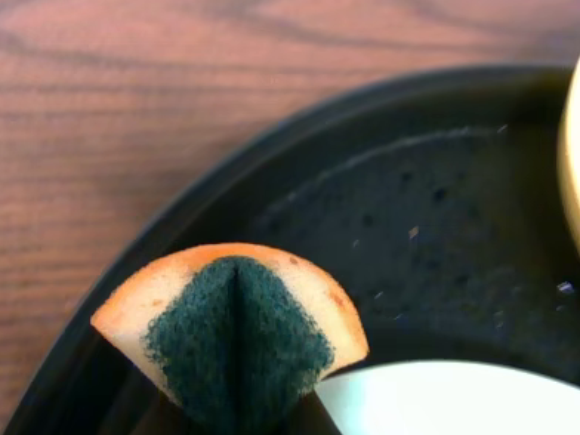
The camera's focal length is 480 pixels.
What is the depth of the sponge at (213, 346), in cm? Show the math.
Real size ≈ 3.1 cm
Edges: (163, 393), (306, 262)
Size in pixels = √((306 − 163)² + (393 − 262)²) = 194 px
Distance = focal length × real size / size in pixels = 480 × 3.1 / 194 = 7.7 cm
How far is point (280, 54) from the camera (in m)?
0.213
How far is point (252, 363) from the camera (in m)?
0.074
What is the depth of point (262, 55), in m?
0.211
